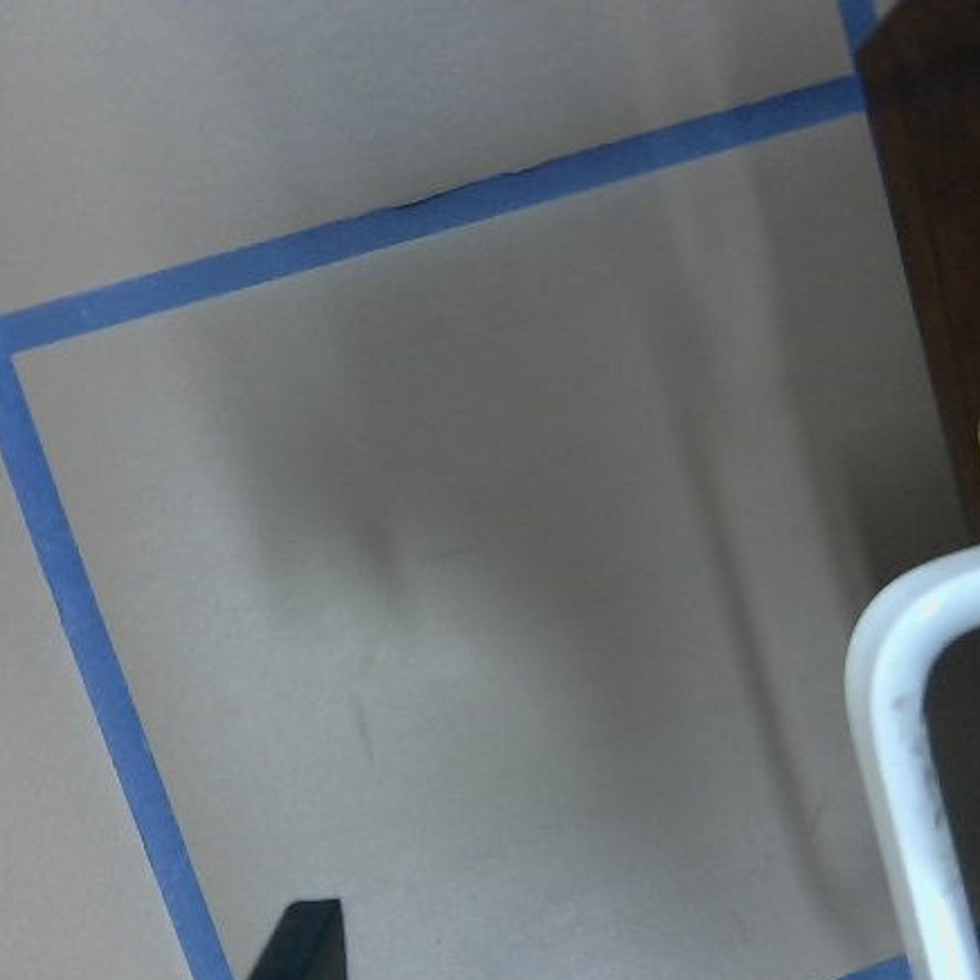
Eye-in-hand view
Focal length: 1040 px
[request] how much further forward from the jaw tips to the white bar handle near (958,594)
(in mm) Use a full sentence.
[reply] The forward distance from the fingertips along the approach axis to the white bar handle near (958,594) is 7 mm.
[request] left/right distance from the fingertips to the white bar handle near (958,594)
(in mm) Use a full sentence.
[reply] The side-to-side move that centers the gripper on the white bar handle near (958,594) is 47 mm right.
